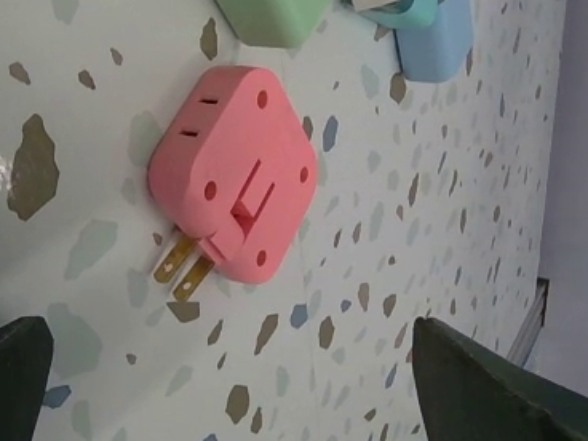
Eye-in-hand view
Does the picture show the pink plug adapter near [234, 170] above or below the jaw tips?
above
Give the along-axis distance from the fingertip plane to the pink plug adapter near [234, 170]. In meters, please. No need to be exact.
0.06 meters
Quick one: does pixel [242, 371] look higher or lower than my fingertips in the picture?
lower
